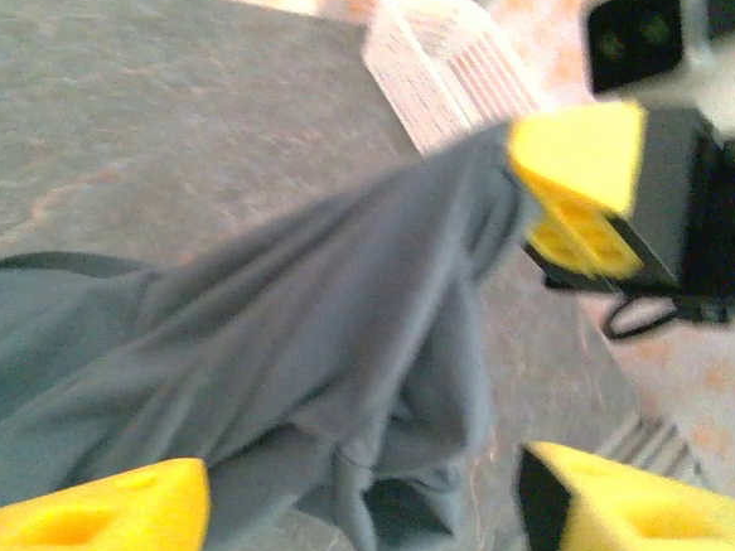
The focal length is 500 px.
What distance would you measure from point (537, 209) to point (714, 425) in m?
0.72

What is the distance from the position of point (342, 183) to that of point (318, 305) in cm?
42.8

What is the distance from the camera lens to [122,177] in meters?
0.42

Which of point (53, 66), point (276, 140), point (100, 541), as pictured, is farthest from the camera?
point (276, 140)

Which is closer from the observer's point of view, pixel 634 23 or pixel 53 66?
pixel 634 23

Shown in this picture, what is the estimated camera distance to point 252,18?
2.075 ft

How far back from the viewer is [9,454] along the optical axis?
0.25m

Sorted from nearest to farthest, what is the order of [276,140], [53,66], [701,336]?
[53,66]
[276,140]
[701,336]

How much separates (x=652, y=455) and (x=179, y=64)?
0.76 metres

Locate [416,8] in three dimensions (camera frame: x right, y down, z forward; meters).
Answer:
(0.071, -0.388, 0.725)

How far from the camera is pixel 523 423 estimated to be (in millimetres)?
560

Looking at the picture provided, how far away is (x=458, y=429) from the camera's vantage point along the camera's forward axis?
0.15 meters

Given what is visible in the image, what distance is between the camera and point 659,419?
74.1 centimetres

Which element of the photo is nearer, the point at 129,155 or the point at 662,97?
the point at 662,97

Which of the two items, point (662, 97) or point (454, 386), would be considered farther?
point (662, 97)

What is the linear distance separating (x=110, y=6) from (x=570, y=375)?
0.69 m

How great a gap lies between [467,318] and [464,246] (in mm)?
23

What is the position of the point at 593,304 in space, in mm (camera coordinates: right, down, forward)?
(353, 46, 782)

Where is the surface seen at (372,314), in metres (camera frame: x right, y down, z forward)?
(0.002, 0.013, 0.162)

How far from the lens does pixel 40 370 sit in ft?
0.93

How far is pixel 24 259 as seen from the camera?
32.9 cm

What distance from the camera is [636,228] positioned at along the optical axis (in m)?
0.15

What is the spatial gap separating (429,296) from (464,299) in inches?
0.47
